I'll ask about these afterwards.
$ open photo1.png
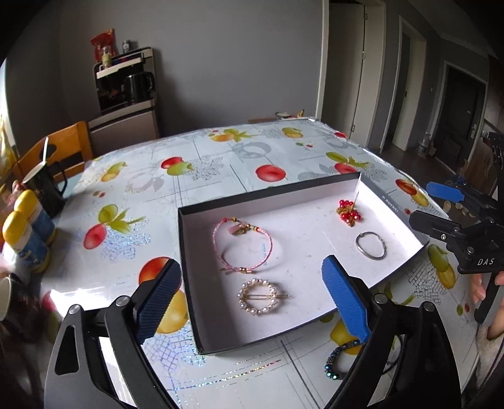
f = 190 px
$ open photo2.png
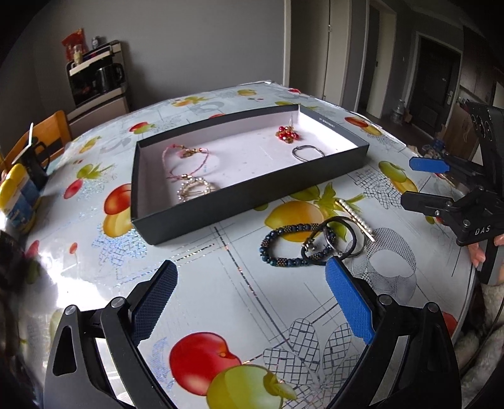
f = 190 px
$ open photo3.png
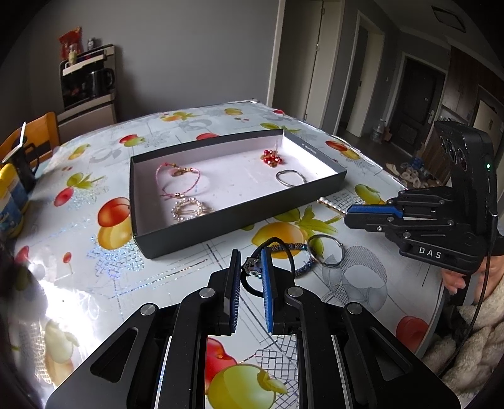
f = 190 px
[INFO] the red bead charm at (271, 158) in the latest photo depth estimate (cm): 33
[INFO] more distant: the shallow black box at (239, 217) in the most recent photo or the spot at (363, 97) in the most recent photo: spot at (363, 97) in the most recent photo
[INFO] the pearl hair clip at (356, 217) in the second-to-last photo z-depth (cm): 18
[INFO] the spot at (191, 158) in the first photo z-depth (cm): 40
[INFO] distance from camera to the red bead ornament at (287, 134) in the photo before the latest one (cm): 29
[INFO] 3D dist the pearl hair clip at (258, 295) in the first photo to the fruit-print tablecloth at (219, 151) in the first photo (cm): 33
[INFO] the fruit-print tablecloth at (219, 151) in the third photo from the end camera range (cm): 42
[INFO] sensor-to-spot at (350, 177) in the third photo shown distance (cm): 34
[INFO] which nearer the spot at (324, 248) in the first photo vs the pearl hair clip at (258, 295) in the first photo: pearl hair clip at (258, 295) in the first photo
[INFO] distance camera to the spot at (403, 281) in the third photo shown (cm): 18
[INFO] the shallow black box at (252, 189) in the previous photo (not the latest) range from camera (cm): 18
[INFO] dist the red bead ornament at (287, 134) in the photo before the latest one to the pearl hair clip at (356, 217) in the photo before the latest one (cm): 18
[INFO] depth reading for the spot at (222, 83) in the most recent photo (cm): 131
